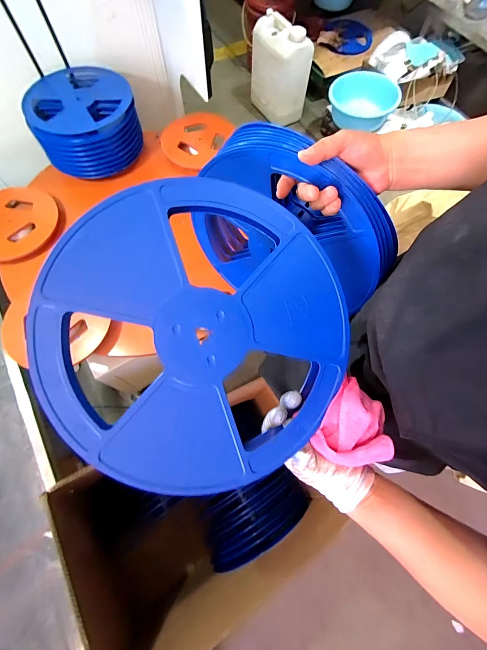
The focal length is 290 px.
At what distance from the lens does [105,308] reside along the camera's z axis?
0.291 meters

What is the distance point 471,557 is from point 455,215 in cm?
31.4

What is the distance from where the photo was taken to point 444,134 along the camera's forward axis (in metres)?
0.319

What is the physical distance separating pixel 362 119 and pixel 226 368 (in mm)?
1654

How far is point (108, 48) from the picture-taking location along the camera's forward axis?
3.330 ft

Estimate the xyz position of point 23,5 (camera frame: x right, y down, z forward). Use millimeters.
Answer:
(-612, -887, 817)

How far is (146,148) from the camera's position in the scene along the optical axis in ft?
3.350

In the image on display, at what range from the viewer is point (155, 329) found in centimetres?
30.3

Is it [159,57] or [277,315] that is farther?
[159,57]

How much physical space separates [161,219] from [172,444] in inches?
9.31

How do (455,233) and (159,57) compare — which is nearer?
(455,233)

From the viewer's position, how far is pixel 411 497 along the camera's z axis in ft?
1.080

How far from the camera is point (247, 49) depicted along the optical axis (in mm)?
1864

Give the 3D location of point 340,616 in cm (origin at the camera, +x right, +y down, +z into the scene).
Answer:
(34.0, 101.9, 102.9)

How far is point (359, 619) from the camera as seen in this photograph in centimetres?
102.2

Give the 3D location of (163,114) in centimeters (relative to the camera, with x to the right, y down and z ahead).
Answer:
(-31.6, -83.4, 116.3)

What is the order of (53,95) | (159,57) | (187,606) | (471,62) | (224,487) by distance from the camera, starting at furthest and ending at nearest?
1. (471,62)
2. (159,57)
3. (53,95)
4. (187,606)
5. (224,487)

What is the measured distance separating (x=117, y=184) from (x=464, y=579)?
1.199 m

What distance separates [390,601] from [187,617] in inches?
35.76

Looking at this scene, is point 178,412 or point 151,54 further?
point 151,54

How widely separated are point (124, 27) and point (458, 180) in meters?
1.216

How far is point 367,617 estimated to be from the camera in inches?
40.54

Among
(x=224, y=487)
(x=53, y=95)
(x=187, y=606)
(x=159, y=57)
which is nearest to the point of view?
(x=224, y=487)
